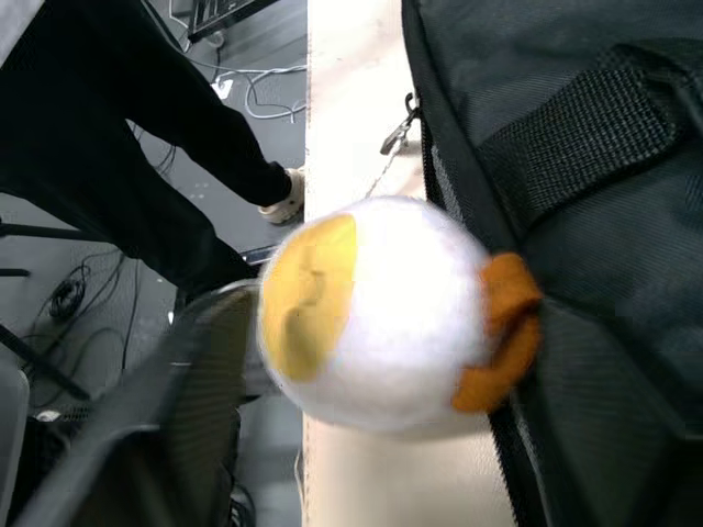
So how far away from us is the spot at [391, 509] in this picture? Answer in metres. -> 0.151 metres
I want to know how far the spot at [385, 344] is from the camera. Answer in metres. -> 0.090 metres
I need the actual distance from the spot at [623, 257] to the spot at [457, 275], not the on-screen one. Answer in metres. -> 0.044 metres
